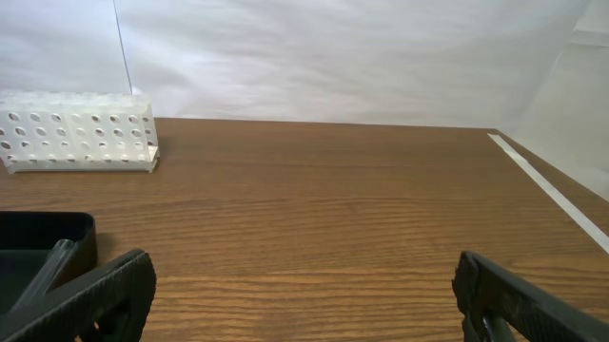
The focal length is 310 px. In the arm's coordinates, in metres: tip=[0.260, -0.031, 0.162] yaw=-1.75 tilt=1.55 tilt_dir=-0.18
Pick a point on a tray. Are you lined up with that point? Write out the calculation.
Tray: at (48, 226)
Spot straight below the gripper: below the picture
Error right in the picture ≈ -0.240 m
Error up in the picture ≈ 0.158 m
Picture right, in the arm's axes = (cos(yaw), sin(yaw)) = (cos(-1.75), sin(-1.75)) = (-0.178, -0.984)
Picture up, in the arm's axes = (-sin(yaw), cos(yaw)) = (0.984, -0.178)
Move = error right × picture right + error up × picture up = -0.240 × (-0.178, -0.984) + 0.158 × (0.984, -0.178) = (0.198, 0.208) m
Goal = tip + move = (0.260, -0.031) + (0.198, 0.208) = (0.458, 0.177) m
Distance to move = √(0.198² + 0.208²) = 0.287 m
Lined up (within 0.02 m)? 0.287 ≥ 0.02, so no
